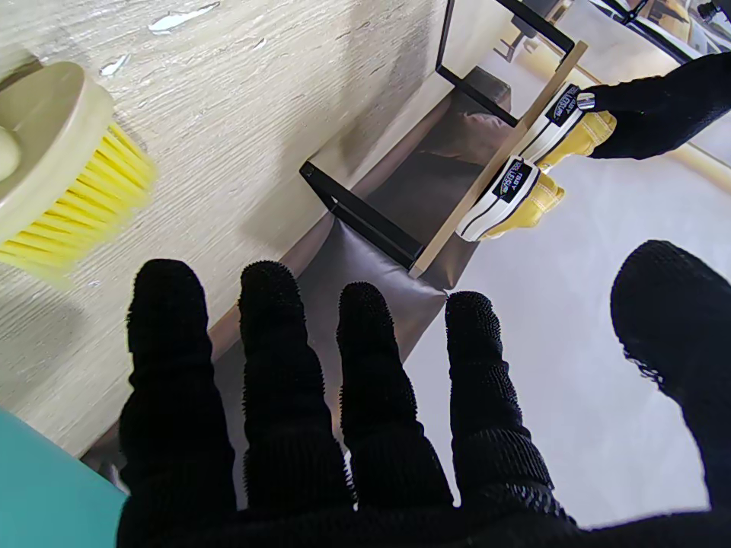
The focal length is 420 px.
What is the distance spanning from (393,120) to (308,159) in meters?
0.237

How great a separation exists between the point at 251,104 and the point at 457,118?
581 millimetres

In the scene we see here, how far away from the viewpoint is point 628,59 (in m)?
0.966

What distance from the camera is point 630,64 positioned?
96.6 centimetres

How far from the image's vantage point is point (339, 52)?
1.157ft

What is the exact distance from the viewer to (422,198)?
68.2 cm

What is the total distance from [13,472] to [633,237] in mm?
863

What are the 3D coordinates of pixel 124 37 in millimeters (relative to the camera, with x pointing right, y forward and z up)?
(-103, 178, 101)

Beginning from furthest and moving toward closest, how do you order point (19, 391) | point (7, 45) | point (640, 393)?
point (640, 393), point (19, 391), point (7, 45)

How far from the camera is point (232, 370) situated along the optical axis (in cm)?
50.4

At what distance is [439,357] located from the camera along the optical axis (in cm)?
57.9

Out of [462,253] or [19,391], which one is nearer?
[19,391]

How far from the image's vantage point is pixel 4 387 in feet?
0.839

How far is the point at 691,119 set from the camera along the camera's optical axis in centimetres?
33.9

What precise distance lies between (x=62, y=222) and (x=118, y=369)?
233 mm

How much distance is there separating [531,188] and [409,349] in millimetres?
285

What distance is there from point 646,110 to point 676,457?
493 millimetres

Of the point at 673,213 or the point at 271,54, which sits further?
the point at 673,213

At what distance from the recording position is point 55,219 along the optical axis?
0.590 ft

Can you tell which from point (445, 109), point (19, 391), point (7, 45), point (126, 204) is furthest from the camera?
point (445, 109)

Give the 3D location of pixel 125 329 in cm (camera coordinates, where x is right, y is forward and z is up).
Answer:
(-19.2, 33.7, -4.5)

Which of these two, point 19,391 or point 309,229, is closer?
point 19,391

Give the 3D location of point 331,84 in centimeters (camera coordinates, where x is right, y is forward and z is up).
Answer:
(-3.1, 37.9, 17.3)
